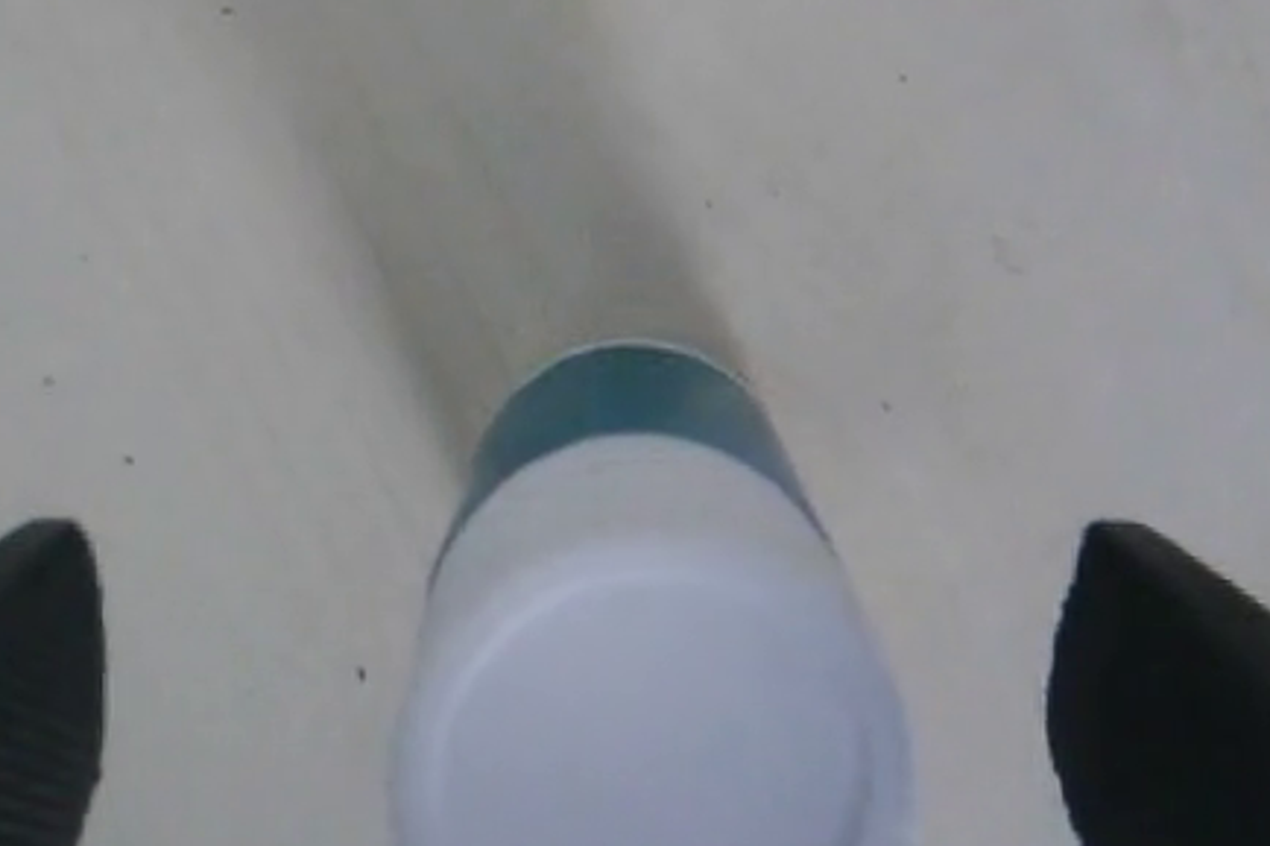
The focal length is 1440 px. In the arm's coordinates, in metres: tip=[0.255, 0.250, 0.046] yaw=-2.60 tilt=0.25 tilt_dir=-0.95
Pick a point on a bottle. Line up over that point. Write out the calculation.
Bottle: at (659, 747)
Spot straight below the gripper: (592, 622)
Error right in the image ~ 0.005 m
Error up in the image ~ 0.001 m
Image right, in the arm's axes = (cos(yaw), sin(yaw)) = (cos(-2.60), sin(-2.60)) = (-0.857, -0.516)
Image up, in the arm's axes = (-sin(yaw), cos(yaw)) = (0.516, -0.857)
Move = error right * image right + error up * image up = 0.005 * (-0.857, -0.516) + 0.001 * (0.516, -0.857) = (-0.004, -0.003) m
Goal = tip + move = (0.255, 0.250) + (-0.004, -0.003) = (0.251, 0.247) m
Distance to move = sqrt((-0.004)**2 + (-0.003)**2) = 0.005 m
Lined up before the move (within 0.02 m)? 0.005 < 0.02, so yes
